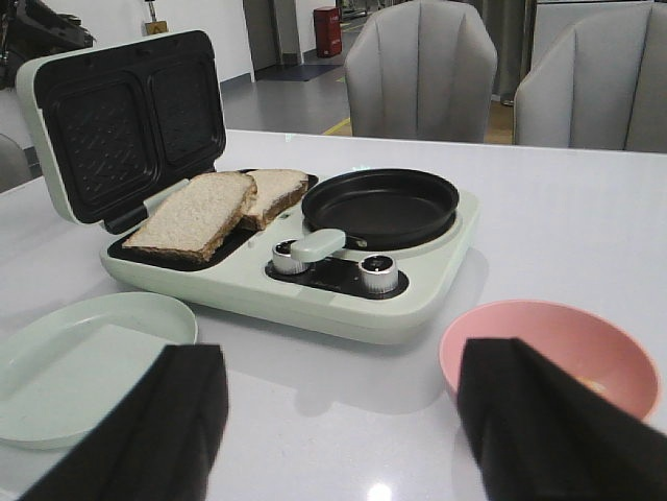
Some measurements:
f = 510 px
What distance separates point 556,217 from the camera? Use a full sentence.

The distance from the camera to point 556,217 is 631 mm.

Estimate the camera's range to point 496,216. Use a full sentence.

Along the camera's viewing axis, point 496,216 is 647 mm out.

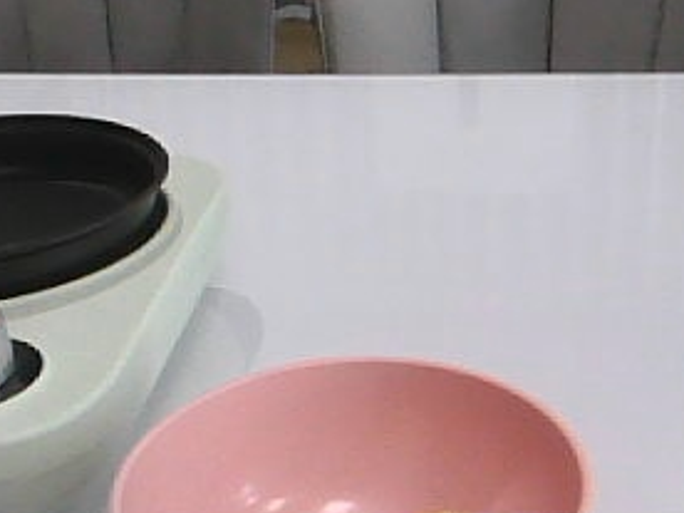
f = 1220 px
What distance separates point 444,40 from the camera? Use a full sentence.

The distance from the camera to point 444,40 is 1325 mm.

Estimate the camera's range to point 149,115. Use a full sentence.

Along the camera's viewing axis, point 149,115 is 839 mm out.

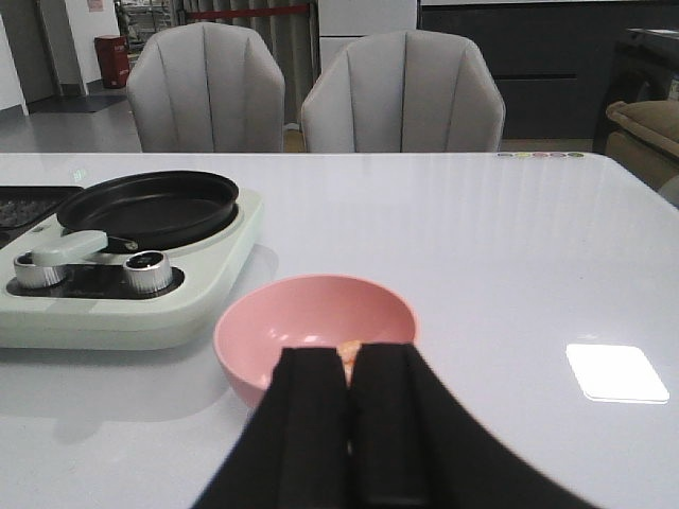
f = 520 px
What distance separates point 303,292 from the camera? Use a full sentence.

The distance from the camera to point 303,292 is 391 mm.

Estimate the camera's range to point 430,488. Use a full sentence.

Along the camera's viewing axis, point 430,488 is 75 mm out.

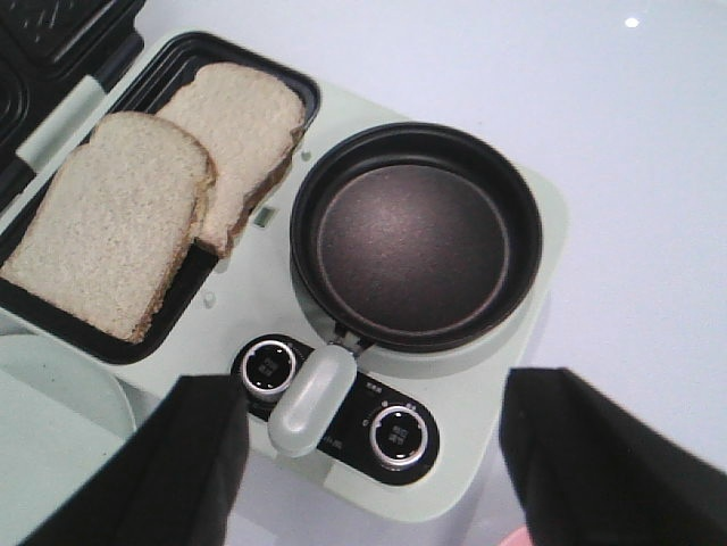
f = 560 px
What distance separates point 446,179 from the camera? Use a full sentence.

The distance from the camera to point 446,179 is 402 mm.

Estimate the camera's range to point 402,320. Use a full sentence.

Along the camera's viewing axis, point 402,320 is 354 mm out.

